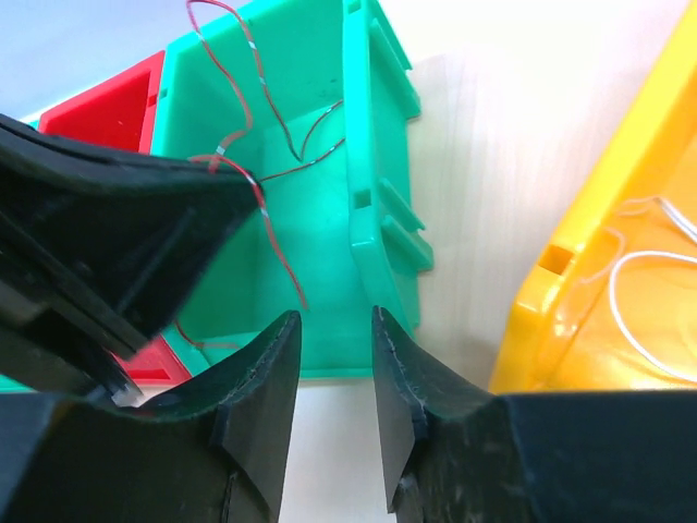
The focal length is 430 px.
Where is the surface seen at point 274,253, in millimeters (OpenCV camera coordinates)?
(-43, -6, 248)

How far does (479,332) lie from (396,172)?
3.28 inches

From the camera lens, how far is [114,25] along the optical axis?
0.35 metres

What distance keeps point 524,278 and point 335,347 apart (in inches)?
3.70

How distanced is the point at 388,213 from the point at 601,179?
2.74 inches

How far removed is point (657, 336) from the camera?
155mm

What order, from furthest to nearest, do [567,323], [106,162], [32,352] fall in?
[567,323] → [106,162] → [32,352]

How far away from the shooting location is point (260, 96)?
255 mm

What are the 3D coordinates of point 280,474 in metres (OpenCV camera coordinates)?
(-0.017, 0.052, 0.106)

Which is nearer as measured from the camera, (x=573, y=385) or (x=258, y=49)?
(x=573, y=385)

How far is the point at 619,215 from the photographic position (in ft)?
0.41

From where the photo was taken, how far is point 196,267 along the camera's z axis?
16.9 cm

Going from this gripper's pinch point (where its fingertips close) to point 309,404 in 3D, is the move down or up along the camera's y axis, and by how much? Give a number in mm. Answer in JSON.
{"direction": "down", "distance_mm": 52}

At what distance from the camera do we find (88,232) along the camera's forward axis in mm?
126

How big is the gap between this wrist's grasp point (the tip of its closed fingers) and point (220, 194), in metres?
0.07

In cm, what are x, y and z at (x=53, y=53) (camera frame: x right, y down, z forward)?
(-27.8, -19.8, 39.9)

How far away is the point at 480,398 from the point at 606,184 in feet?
0.25

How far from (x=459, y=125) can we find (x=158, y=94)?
0.16 meters

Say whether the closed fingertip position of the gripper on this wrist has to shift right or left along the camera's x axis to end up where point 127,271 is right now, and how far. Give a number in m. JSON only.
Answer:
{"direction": "left", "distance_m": 0.069}

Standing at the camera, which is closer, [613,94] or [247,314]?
[613,94]

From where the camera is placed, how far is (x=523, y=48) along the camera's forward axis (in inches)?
8.79

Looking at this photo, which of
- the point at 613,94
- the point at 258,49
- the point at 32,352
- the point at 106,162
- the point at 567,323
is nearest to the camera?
the point at 32,352

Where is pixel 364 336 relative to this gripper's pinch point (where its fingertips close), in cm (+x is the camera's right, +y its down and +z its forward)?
(1.2, 1.6, 6.1)

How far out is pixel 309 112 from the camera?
10.60 inches

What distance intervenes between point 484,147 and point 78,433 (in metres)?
0.21

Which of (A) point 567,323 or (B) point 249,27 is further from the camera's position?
(B) point 249,27

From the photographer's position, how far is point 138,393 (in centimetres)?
13.8
